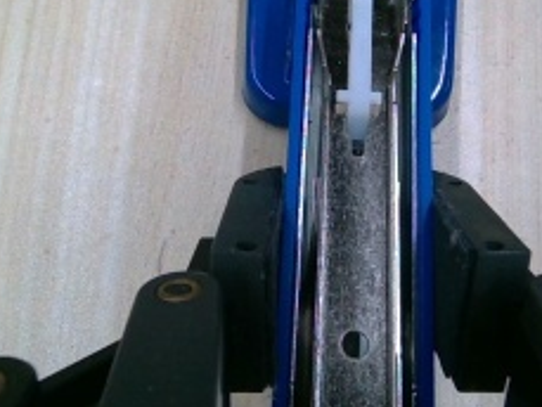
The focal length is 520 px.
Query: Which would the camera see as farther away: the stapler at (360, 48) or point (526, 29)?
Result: Point (526, 29).
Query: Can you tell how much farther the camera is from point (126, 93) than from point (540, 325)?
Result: 2.7in.
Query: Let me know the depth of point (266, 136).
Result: 4.9in.
